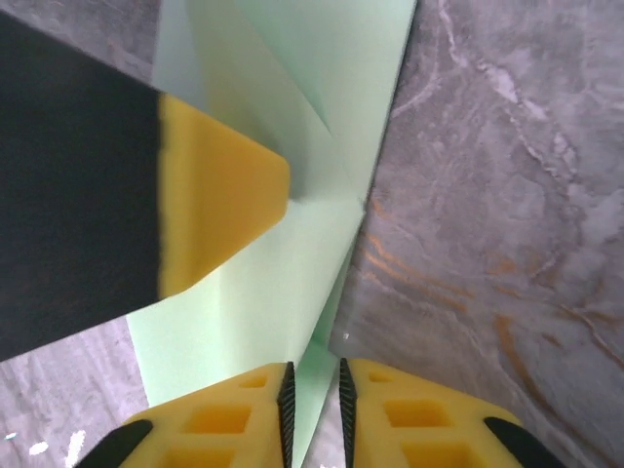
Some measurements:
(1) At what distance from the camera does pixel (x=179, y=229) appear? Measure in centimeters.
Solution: 6.8
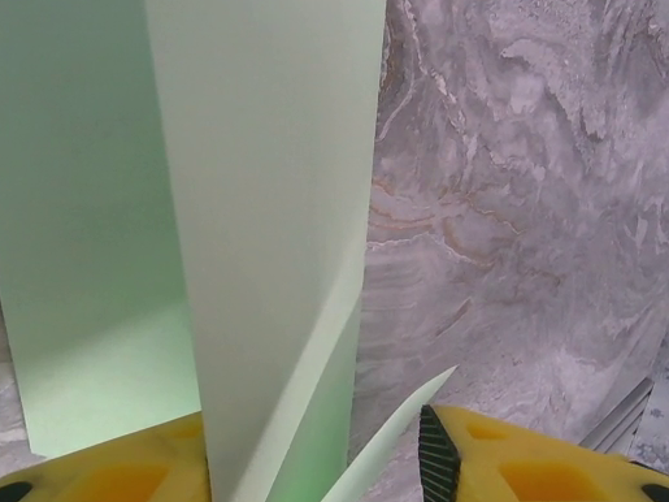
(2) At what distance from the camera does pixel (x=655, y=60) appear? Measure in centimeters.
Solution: 27.9
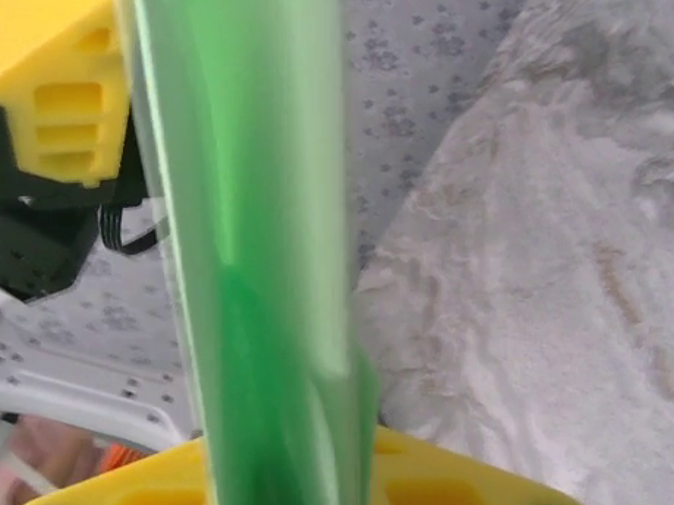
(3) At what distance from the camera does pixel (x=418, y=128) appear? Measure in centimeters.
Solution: 74.2
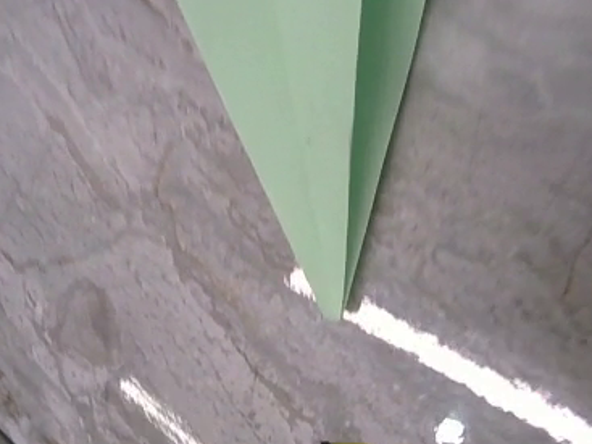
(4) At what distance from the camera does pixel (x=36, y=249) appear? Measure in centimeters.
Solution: 22.4
